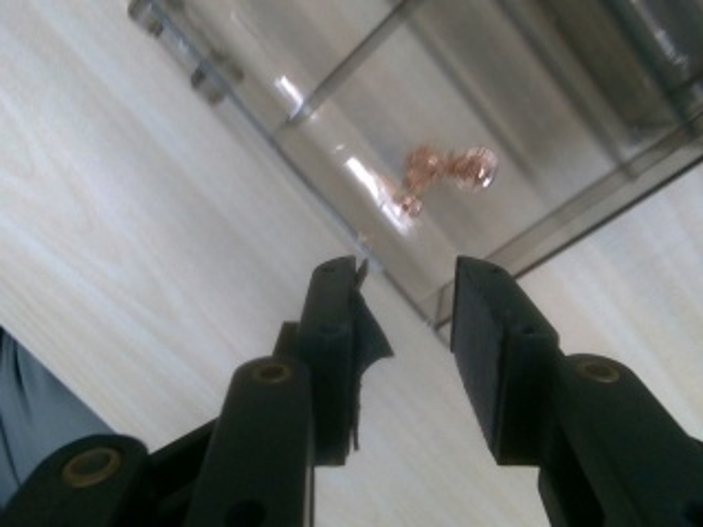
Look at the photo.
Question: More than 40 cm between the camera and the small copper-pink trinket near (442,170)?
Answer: no

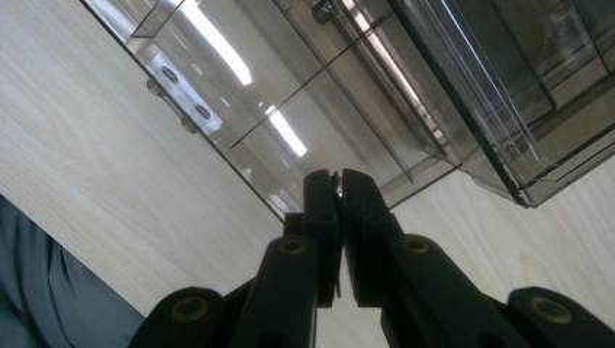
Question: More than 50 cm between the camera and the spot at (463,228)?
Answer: no

